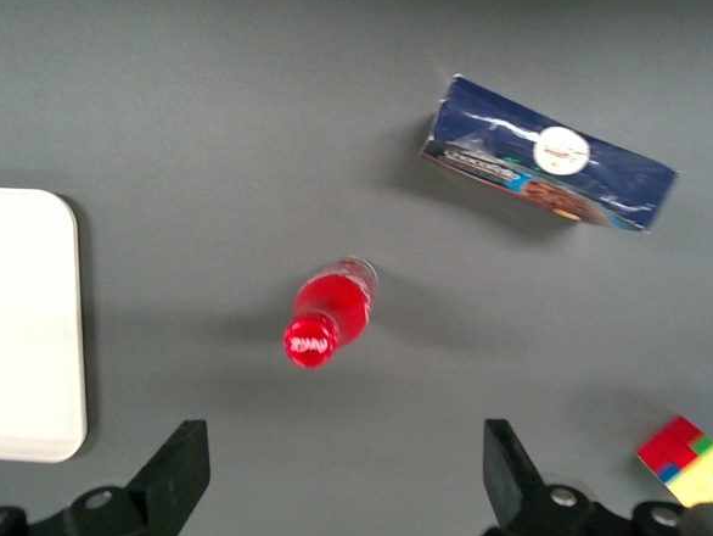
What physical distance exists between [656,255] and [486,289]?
155 millimetres

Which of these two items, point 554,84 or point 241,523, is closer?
point 554,84

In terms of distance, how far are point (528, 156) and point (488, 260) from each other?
0.15 metres

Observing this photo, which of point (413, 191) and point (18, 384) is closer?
point (413, 191)

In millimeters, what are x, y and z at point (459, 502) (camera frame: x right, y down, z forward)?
(101, 230, 455)

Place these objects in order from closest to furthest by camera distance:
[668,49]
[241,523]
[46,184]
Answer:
[668,49] → [46,184] → [241,523]

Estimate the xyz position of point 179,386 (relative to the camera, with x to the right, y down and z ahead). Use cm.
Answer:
(-17.2, 11.6, 46.1)

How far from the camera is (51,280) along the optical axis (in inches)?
17.80

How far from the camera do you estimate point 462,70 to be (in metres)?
0.40

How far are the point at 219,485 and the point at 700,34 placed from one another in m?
0.60

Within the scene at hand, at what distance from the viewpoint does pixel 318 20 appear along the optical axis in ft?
1.33

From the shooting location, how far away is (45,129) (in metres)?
0.44

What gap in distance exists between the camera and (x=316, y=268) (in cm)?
43.5

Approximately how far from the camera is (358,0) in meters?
0.40

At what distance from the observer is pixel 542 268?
0.42 m

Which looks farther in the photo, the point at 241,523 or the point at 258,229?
the point at 241,523

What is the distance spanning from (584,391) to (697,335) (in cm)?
11.3

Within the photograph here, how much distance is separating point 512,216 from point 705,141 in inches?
6.92

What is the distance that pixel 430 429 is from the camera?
0.45 metres

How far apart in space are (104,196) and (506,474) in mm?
445

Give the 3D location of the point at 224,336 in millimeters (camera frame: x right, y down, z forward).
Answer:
(-125, 65, 450)

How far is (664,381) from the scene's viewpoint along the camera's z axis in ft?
1.39

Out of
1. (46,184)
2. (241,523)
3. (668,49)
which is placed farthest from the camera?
(241,523)
